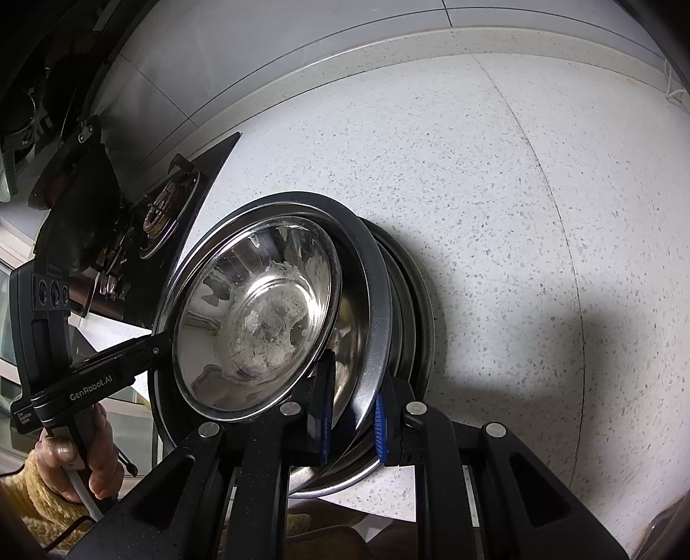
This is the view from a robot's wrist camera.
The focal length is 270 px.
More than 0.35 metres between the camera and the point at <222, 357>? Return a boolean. False
